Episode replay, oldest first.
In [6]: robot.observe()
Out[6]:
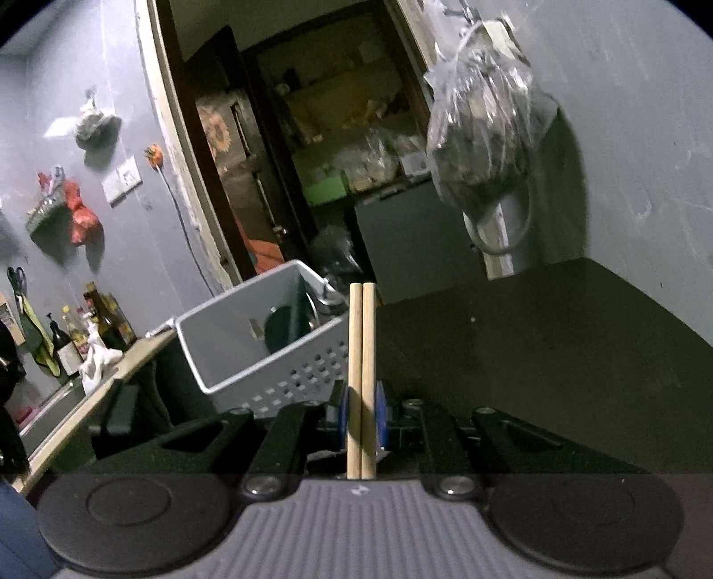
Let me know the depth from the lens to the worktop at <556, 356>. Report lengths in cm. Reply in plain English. 30.9 centimetres from the camera.
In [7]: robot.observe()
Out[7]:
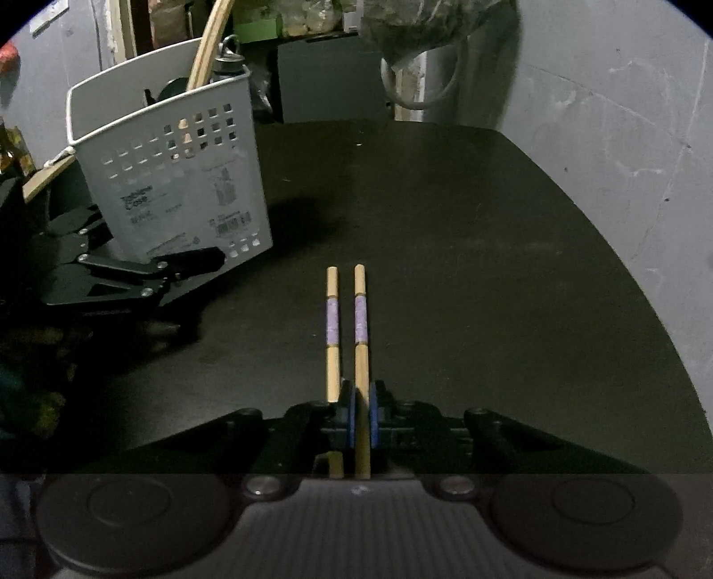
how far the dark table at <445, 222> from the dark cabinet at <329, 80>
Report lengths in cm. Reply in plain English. Straight line: 95.1 centimetres.
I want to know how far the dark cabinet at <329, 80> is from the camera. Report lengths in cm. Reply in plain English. That's 91.7 centimetres.
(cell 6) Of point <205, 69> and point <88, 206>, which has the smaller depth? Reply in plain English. Looks like point <88, 206>.
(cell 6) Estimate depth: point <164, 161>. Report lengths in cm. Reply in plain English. The camera is 73.6 centimetres from point <164, 161>.
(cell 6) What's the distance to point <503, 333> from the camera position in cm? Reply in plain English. About 38.3 centimetres.
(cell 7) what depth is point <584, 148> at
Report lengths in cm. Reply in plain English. Around 29.3 centimetres.
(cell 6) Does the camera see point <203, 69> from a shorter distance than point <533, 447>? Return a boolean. False
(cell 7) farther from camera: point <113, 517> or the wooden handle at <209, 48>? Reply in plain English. The more distant is the wooden handle at <209, 48>.
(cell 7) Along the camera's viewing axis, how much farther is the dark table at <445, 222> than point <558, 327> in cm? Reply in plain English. Around 8.1 centimetres, I think.
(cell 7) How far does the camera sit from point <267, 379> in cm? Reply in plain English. It's about 19.0 centimetres away.
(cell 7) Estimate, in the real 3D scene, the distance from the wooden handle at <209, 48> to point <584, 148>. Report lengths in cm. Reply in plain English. Around 39.5 centimetres.
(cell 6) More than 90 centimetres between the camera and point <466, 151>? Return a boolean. False
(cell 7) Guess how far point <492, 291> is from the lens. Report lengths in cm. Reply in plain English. Its depth is about 23.9 centimetres.
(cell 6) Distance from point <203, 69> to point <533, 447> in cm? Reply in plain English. Roughly 197.0 centimetres.
